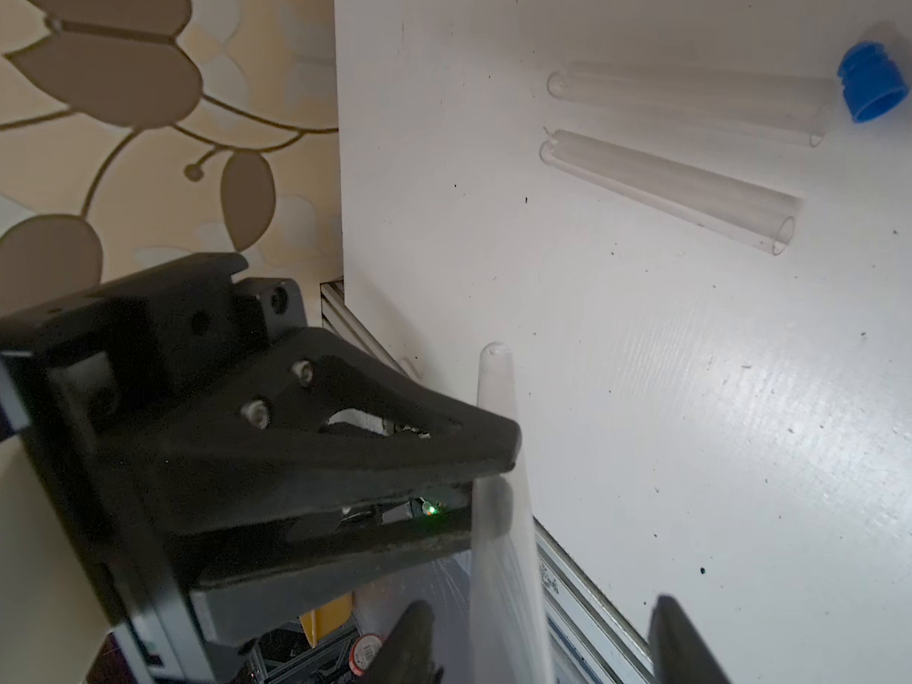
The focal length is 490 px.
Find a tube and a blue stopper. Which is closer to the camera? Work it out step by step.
Tube: pixel (745, 212), depth ≈ 20.7 cm
Blue stopper: pixel (871, 78), depth ≈ 15.9 cm
Compare the depths: 15.9 < 20.7
Closer to the camera: blue stopper
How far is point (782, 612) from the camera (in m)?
0.231
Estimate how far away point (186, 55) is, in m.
0.475
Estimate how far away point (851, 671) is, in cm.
21.1
